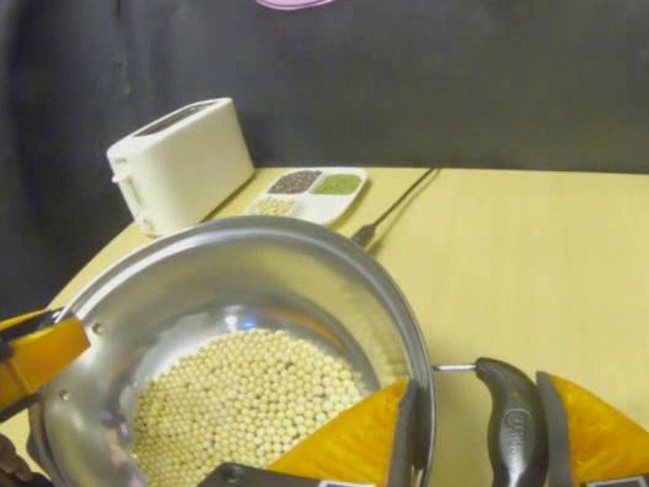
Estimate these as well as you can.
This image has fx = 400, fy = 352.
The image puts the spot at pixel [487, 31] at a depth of 41.2 centimeters.
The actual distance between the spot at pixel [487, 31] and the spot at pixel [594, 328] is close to 43.5 centimeters.
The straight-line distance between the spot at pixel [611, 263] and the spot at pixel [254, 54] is 63.2 centimeters.
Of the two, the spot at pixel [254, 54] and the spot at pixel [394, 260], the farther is the spot at pixel [254, 54].
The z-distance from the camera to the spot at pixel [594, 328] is 28.1 centimeters.
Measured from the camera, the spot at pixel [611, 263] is 33.2 centimeters away.
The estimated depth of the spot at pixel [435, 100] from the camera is 51.9 centimeters.
